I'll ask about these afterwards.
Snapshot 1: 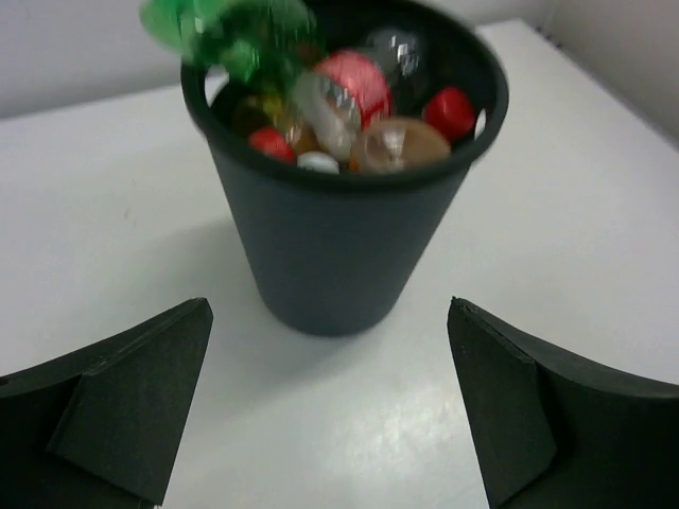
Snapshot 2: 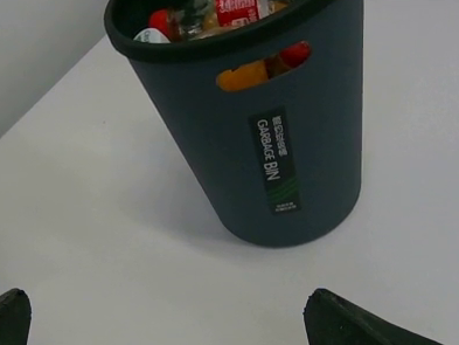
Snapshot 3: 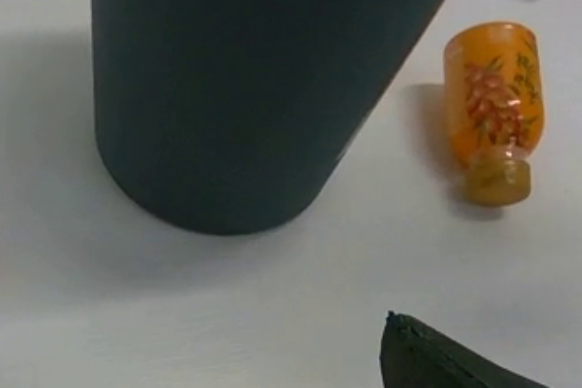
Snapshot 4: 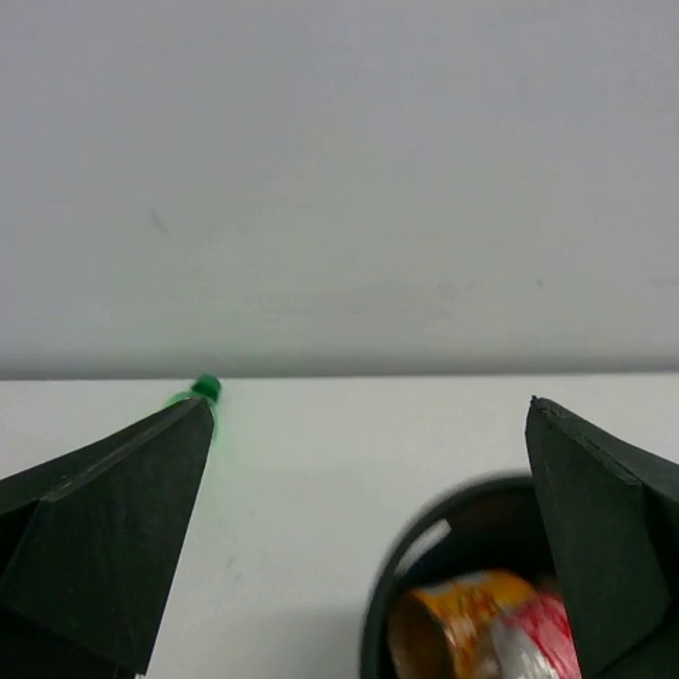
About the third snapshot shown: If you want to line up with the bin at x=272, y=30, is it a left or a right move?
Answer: right
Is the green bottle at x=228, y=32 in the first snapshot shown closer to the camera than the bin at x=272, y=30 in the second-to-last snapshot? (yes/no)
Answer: yes
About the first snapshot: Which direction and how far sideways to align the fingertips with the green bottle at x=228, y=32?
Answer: left by 51 mm
